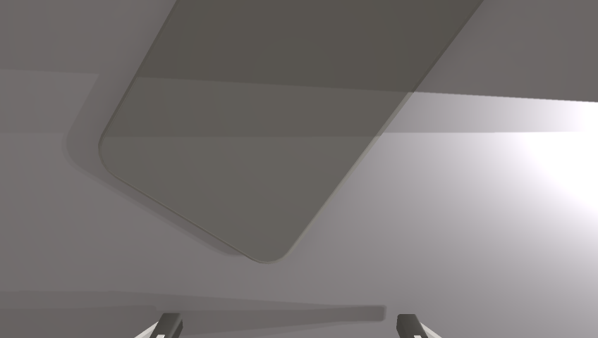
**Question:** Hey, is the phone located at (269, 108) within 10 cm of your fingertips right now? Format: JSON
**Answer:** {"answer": true}

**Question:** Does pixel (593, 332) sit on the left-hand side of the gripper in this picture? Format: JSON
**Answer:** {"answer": false}

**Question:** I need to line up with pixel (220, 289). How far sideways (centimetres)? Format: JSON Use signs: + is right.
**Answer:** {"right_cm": -2.8}

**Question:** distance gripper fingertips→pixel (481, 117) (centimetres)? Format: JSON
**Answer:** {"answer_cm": 10.5}

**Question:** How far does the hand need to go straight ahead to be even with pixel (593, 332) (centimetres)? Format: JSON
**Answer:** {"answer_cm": 0.5}

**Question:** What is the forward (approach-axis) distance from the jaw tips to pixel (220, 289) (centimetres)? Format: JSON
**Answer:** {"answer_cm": 0.5}

